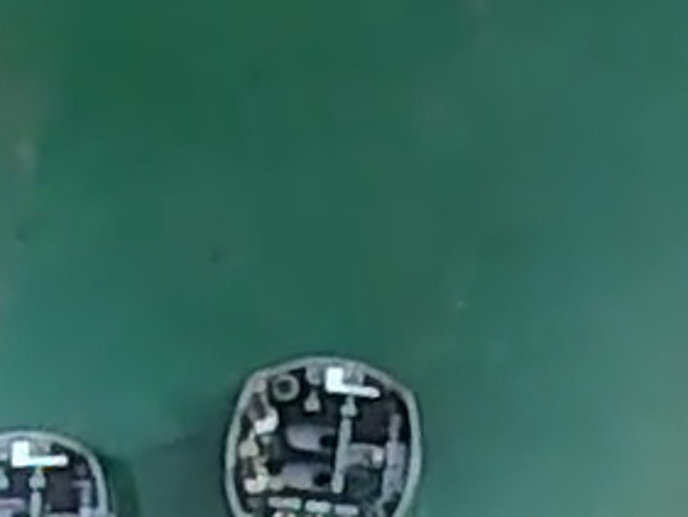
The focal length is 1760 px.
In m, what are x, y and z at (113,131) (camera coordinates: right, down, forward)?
(-0.034, -0.019, 0.259)

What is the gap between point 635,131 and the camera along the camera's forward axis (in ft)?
0.83

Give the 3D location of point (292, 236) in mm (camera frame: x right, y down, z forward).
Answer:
(-7, -3, 252)

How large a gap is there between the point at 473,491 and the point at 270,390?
0.03 meters

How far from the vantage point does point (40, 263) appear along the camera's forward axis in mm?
254

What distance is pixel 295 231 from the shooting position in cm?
25.2

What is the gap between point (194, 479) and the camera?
245 millimetres

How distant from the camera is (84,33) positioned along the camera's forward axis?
26.4 cm

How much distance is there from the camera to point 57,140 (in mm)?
259

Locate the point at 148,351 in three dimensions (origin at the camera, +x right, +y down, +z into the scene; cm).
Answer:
(-2.7, 1.3, 25.0)

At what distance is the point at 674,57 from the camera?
0.26 meters

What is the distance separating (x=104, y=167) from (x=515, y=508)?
0.08 metres

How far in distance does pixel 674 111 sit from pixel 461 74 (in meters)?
0.03

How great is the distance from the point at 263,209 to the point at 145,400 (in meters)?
0.03

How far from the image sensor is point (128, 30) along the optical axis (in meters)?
0.26

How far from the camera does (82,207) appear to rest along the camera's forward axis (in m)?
0.26
